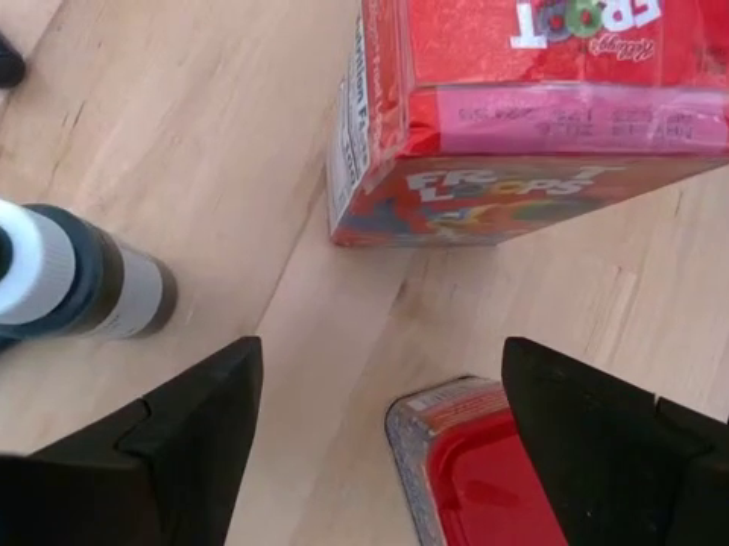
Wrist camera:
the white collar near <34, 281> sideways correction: left: 7.7 centimeters
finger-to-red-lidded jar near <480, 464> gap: 3.8 centimeters
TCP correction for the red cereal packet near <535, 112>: right: 2.4 centimeters / up: 5.3 centimeters
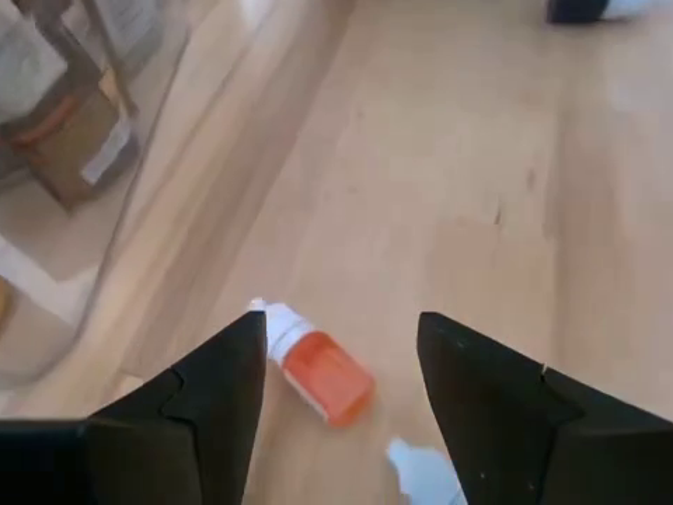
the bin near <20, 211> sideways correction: left: 13.6 centimeters
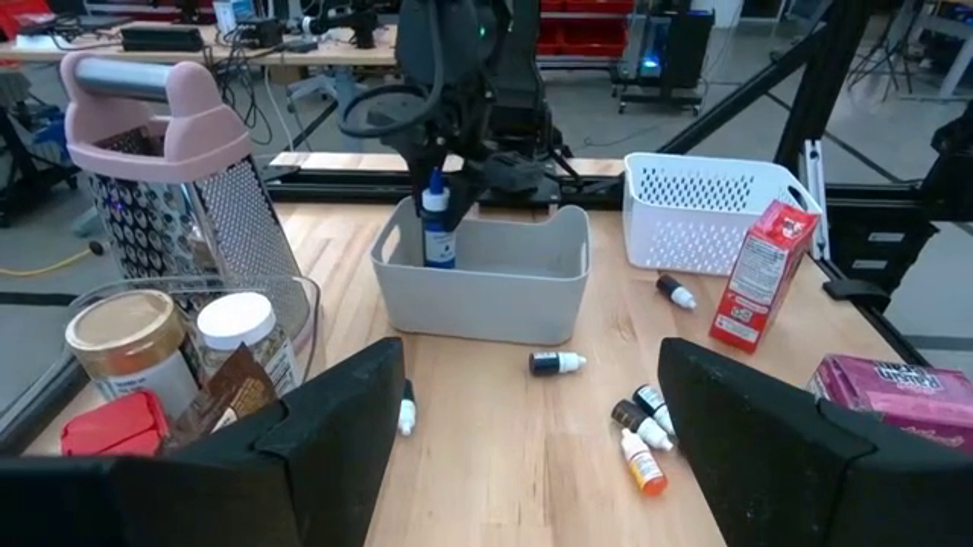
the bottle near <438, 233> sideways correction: left: 6.1 centimeters
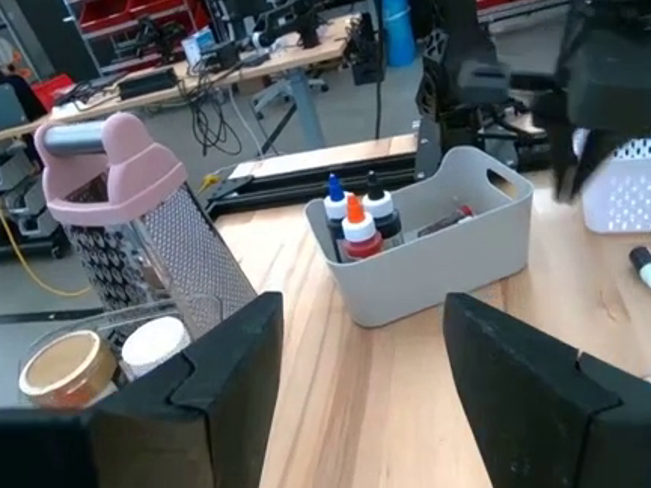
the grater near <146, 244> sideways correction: left: 14.5 centimeters
